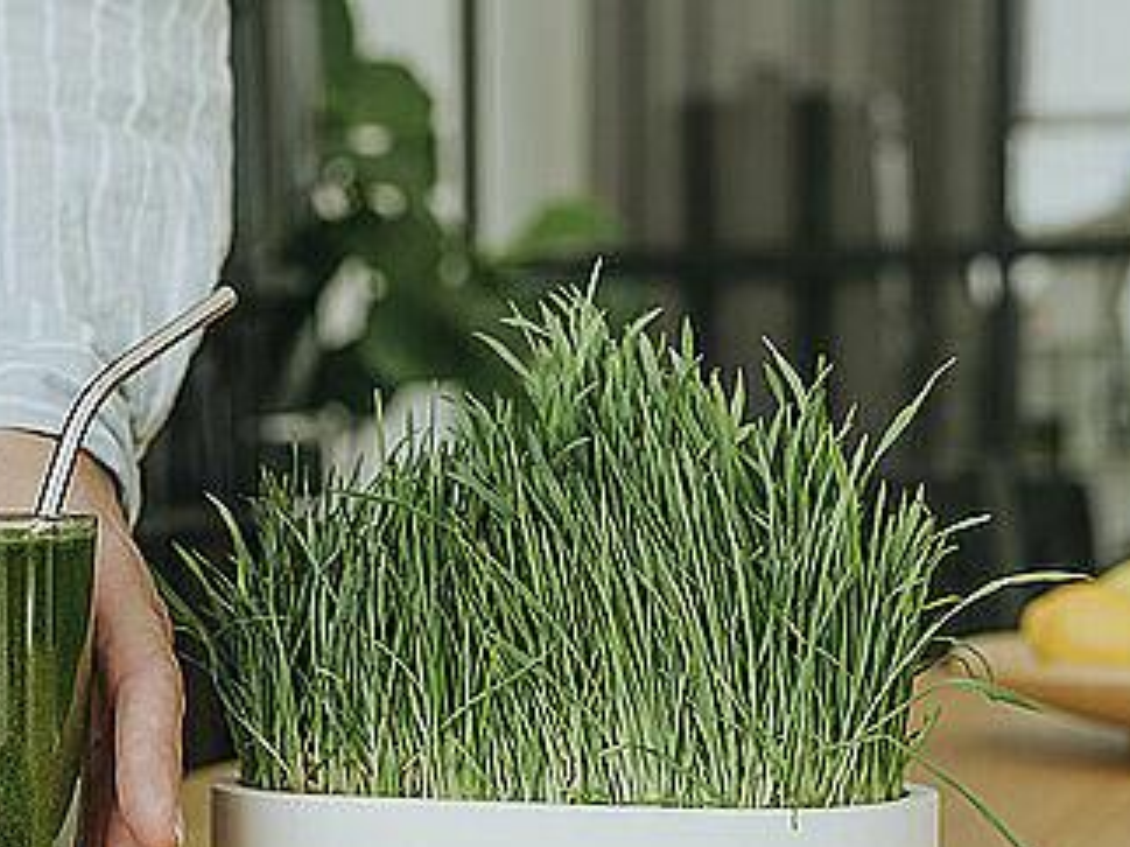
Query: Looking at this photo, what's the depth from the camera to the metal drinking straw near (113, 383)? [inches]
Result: It's roughly 41.1 in from the lens.
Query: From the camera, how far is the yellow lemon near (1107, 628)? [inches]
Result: 65.9 in or so.
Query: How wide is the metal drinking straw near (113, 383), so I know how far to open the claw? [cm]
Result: I'd estimate 0.6 cm.
